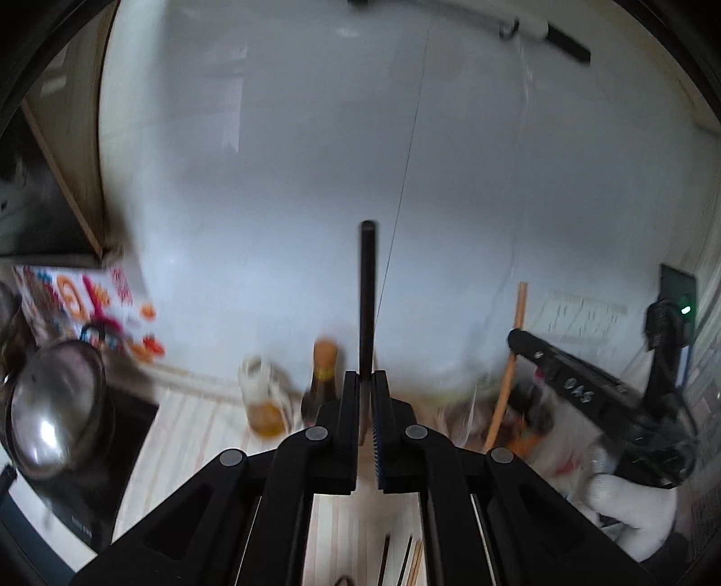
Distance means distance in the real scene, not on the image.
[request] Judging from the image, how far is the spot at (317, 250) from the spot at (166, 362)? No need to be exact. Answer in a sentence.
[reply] I'd say 43 centimeters.
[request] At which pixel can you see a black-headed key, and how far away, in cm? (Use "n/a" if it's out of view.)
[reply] n/a
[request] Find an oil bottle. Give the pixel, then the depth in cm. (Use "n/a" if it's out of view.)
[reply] (262, 401), 39 centimeters
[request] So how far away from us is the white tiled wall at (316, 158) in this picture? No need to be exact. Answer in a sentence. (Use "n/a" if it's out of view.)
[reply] It's 27 centimeters away.
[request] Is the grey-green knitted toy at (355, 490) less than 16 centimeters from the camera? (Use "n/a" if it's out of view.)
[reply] n/a
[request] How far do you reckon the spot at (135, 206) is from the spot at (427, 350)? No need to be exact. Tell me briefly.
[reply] Straight line: 51 centimeters.
